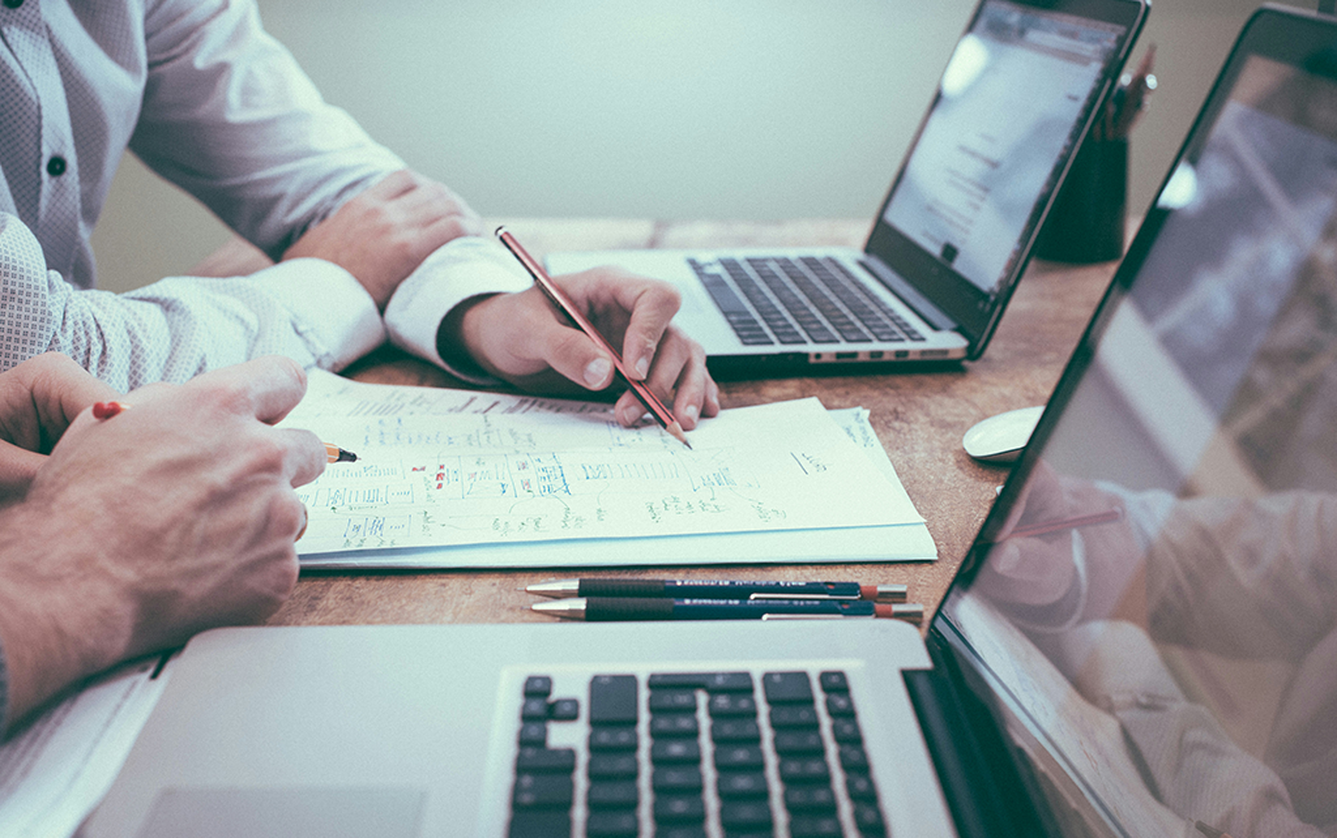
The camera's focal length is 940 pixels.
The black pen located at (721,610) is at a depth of 33.4 cm.
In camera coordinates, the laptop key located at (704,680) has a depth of 28.0 cm.
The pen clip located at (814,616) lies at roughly 33.3 cm from the camera.
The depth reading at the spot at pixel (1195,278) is 26.3 cm.
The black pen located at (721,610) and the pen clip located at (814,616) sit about 3.3 cm from each other.
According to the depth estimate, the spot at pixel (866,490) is 40.6 cm from the camera.
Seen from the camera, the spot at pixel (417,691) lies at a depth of 29.2 cm.
